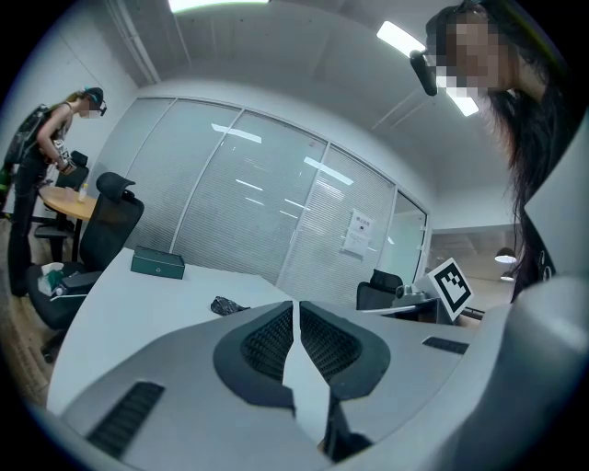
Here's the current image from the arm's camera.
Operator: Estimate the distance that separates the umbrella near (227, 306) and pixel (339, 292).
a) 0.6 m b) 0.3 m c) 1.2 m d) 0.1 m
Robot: c)
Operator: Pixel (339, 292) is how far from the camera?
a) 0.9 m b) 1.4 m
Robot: b)
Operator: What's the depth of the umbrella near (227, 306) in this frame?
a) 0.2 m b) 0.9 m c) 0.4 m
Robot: c)
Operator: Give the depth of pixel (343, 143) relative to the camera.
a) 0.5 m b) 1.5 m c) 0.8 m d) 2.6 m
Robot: b)
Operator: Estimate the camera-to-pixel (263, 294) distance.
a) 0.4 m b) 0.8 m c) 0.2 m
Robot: b)
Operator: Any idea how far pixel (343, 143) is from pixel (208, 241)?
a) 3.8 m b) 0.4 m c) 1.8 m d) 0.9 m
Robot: c)
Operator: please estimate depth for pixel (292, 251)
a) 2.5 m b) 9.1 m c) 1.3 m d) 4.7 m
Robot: c)
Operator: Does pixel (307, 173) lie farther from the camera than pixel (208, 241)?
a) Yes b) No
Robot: a)
